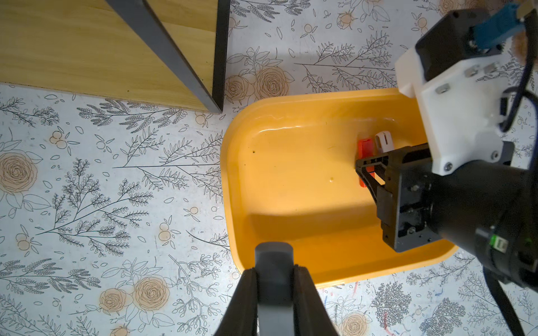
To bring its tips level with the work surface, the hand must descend 0.131 m.
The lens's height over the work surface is 0.221 m.
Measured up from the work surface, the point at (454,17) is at 0.123 m.
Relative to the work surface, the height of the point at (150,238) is 0.000 m.
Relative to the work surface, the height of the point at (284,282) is 0.142 m.
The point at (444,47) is 0.118 m above the work surface.
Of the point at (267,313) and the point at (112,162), the point at (112,162) is lower.
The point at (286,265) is 0.141 m above the work surface.
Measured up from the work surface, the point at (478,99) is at 0.119 m.
